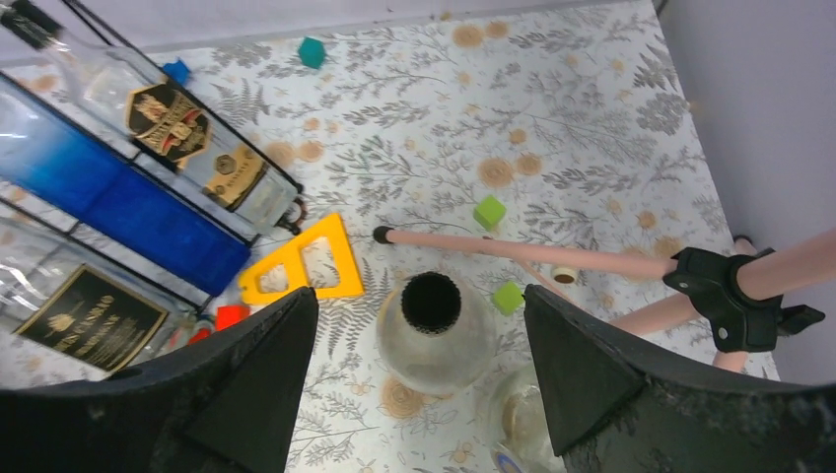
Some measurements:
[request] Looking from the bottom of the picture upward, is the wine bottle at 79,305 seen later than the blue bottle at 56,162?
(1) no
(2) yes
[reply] 1
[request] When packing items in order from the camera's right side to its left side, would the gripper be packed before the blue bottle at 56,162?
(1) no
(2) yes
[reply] 2
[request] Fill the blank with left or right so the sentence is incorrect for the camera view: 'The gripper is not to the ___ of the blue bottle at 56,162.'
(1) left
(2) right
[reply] 2
